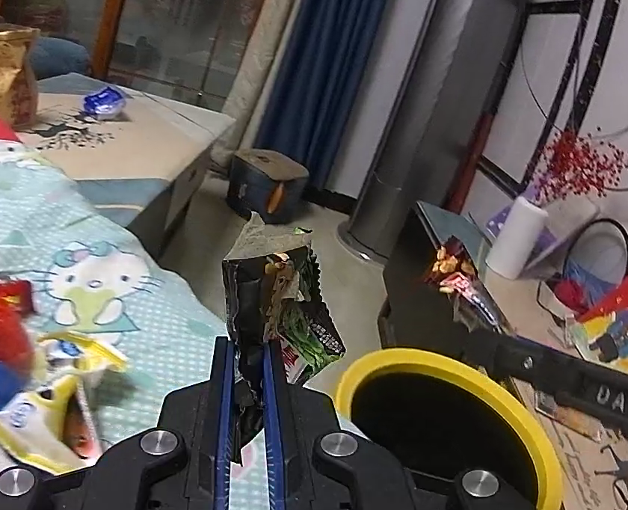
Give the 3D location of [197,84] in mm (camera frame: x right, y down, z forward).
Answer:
(-606, -918, 2286)

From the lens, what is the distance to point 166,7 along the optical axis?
2.093m

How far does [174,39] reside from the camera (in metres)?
2.174

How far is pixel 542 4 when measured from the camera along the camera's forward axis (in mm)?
1562

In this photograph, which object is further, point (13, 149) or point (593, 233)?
point (593, 233)

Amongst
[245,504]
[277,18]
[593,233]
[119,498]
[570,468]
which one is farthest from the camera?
[277,18]

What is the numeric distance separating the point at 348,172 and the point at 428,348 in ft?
4.490

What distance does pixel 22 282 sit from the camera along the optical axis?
26.1 centimetres

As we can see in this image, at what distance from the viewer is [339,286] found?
1.691m

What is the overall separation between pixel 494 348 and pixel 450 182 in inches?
72.60

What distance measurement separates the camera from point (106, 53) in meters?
2.106

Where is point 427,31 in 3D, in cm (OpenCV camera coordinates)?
(48.5, -89.0, 167.1)

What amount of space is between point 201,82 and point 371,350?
5.531ft

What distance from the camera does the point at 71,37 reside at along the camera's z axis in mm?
2098

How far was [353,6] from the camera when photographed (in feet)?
5.903

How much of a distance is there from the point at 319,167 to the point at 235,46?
0.794 meters

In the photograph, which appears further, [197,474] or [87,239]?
[87,239]

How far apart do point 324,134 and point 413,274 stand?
104.5cm

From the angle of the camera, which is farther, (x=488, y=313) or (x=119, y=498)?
(x=488, y=313)

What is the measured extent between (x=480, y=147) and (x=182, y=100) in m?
1.547

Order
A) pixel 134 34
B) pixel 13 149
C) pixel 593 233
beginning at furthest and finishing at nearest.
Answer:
pixel 134 34 > pixel 593 233 > pixel 13 149

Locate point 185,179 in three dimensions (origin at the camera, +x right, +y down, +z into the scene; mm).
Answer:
(-347, -206, 1208)

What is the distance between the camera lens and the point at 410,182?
1.855 meters
